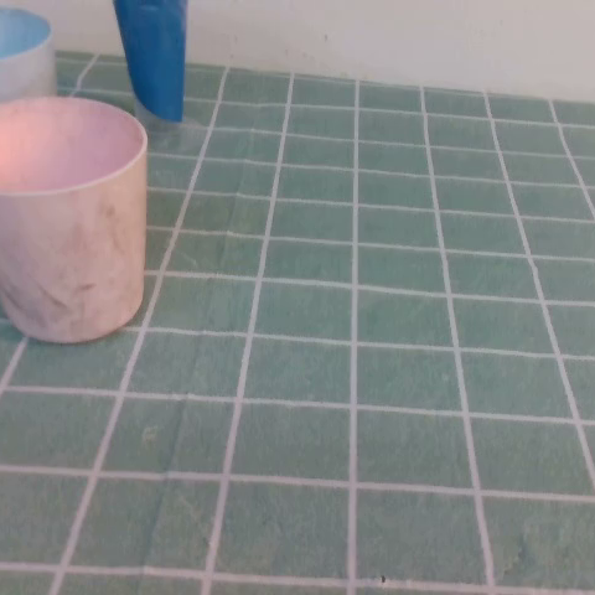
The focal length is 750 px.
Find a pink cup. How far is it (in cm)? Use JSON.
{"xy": [58, 215], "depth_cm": 25.8}
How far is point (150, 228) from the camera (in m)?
0.376
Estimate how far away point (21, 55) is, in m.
0.316
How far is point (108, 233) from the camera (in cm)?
27.7
